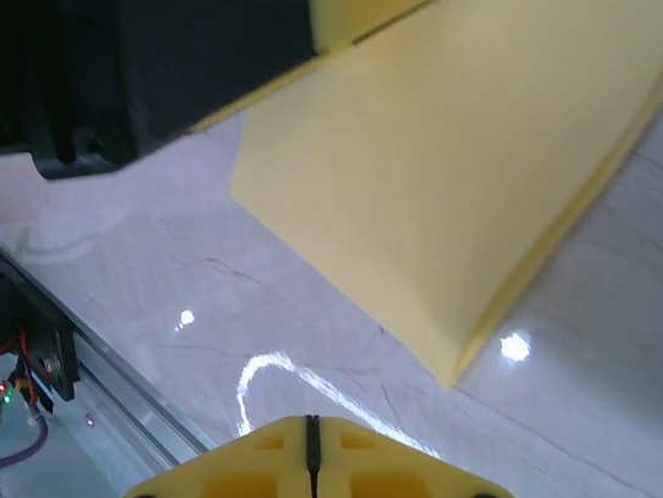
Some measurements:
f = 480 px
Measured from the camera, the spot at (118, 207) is 23.0 cm away.
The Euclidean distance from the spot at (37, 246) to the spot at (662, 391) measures 35.7 cm.
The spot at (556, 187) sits 10.0 cm from the camera.
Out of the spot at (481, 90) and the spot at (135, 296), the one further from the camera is the spot at (135, 296).
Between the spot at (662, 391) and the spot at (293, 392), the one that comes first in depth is the spot at (662, 391).
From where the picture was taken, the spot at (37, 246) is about 32.7 cm away.
